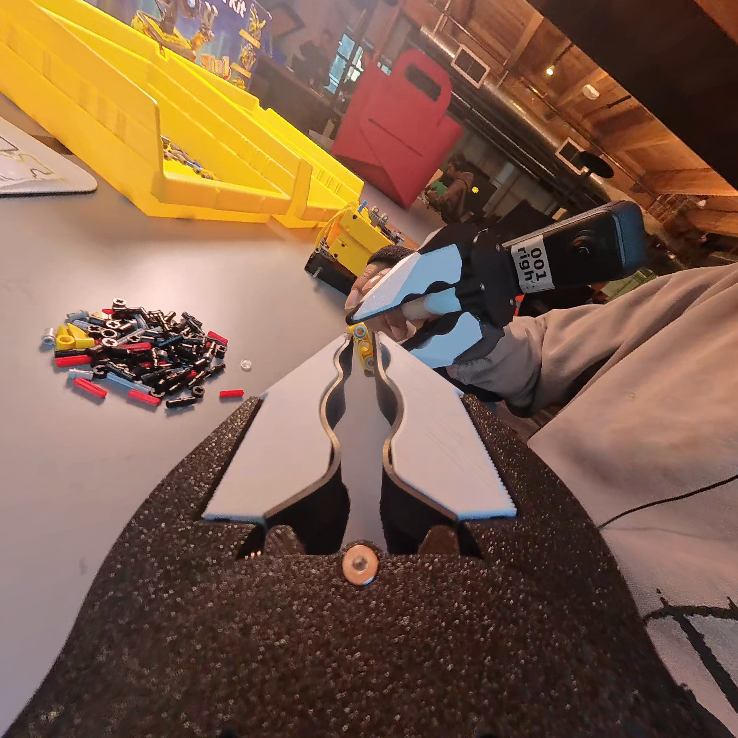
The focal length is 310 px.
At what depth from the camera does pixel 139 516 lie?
0.06 metres

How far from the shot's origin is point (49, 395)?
0.16 metres

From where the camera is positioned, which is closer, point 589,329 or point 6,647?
point 6,647

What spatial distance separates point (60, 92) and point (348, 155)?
32.79 inches

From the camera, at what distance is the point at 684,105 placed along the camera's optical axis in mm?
2791

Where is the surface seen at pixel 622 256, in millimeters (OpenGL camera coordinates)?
(148, 66, -180)

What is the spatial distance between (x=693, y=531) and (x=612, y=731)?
223mm

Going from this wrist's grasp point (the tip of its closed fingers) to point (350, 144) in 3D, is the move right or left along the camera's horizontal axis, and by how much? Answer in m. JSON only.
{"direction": "left", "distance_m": 0.057}

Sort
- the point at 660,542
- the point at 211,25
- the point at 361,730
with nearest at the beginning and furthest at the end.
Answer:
1. the point at 361,730
2. the point at 660,542
3. the point at 211,25

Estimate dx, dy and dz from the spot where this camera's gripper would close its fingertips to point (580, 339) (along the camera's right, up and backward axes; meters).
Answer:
(0.244, 0.019, -0.205)

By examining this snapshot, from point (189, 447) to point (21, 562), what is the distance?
2.91 inches

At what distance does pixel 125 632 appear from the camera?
0.05 meters

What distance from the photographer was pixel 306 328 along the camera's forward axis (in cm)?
33.6

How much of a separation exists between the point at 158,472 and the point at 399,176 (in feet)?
3.50

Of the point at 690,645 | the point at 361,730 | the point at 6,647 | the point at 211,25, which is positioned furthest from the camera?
the point at 211,25

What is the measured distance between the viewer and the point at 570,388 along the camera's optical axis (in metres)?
0.38

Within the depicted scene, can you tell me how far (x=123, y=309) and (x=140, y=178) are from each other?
17.1 centimetres

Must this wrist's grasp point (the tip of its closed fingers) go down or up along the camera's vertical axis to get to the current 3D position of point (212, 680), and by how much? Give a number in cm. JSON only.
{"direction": "down", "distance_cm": 5.5}

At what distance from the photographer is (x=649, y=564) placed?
0.18 m

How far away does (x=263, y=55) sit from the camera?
8.520 ft

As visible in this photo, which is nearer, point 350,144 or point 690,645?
point 690,645

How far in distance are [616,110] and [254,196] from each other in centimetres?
671.2

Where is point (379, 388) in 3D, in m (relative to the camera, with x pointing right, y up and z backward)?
(0.004, -0.007, -0.112)

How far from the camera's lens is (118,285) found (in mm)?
235

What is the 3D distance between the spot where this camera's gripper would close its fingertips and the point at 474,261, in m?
0.12

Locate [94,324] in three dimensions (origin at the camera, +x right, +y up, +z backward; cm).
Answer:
(-17.4, 2.8, -19.7)

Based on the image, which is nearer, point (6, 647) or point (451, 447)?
point (451, 447)
